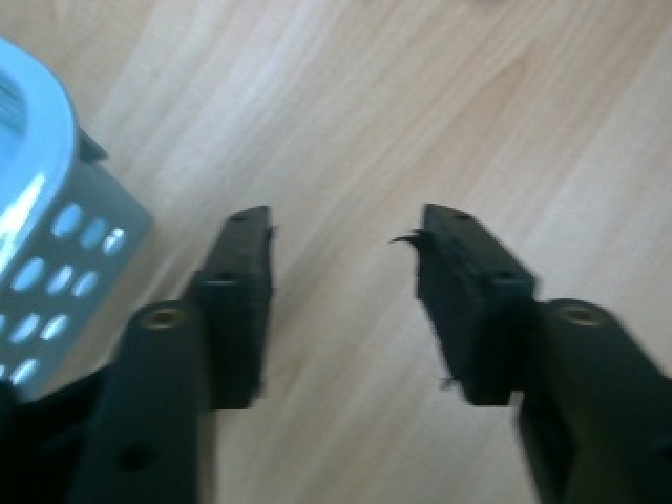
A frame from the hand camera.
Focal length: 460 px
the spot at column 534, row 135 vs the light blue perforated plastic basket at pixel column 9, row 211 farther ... spot at column 534, row 135
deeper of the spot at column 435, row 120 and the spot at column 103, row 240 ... spot at column 435, row 120
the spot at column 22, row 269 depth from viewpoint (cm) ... 9.8
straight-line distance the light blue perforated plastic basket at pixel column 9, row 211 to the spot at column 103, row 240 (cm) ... 5.4
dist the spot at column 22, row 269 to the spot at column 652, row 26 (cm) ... 23.5
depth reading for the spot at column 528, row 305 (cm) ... 8.0
